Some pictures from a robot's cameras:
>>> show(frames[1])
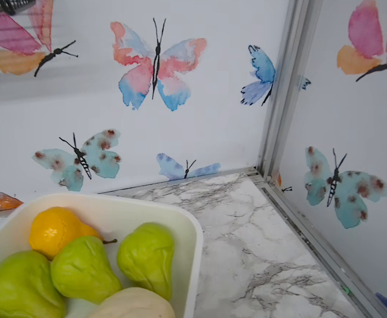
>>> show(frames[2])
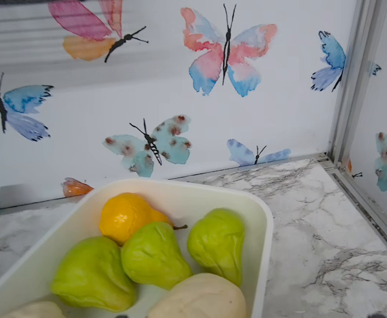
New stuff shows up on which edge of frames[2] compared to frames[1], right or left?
left
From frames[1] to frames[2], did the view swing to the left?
yes
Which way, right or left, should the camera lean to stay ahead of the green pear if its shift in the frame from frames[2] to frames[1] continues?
left
